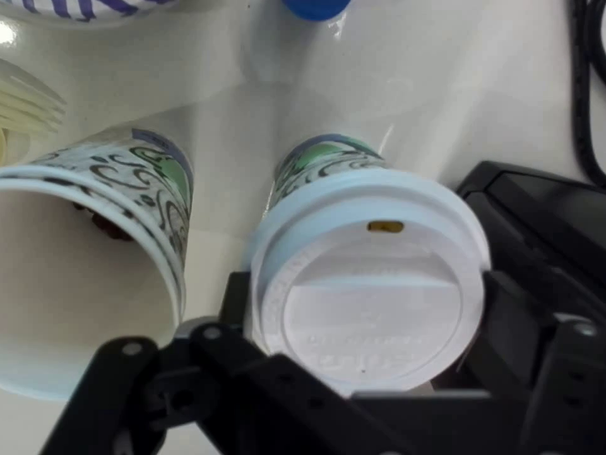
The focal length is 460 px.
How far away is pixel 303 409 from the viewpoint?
8.3 centimetres

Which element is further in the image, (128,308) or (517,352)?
(128,308)

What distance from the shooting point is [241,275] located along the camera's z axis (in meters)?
0.15

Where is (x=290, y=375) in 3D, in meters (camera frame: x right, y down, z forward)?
(-0.003, 0.030, 0.093)

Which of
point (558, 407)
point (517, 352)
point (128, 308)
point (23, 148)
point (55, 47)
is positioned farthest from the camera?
point (23, 148)

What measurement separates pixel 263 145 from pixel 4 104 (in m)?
0.13

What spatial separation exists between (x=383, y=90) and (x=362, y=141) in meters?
0.03

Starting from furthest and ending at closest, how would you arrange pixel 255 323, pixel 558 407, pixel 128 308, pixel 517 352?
pixel 128 308 → pixel 255 323 → pixel 517 352 → pixel 558 407

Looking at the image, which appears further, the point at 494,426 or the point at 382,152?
the point at 382,152

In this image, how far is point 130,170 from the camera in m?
0.17

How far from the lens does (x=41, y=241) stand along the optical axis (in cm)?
20.7

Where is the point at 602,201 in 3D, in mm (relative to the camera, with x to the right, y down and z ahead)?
(157, -13, 251)

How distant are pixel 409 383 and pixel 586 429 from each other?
10.8cm

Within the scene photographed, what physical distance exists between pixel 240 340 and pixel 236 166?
0.17 m

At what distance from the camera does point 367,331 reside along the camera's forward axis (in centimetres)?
17.1

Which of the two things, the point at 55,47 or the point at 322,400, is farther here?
the point at 55,47

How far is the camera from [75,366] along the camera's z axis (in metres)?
0.18

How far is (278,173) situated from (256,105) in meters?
0.04

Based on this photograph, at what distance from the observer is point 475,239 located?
0.541 feet

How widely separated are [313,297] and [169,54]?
153 mm

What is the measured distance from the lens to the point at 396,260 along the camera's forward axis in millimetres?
160

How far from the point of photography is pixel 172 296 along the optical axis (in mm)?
149

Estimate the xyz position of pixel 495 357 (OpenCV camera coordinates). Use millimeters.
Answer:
(88, 60, 217)
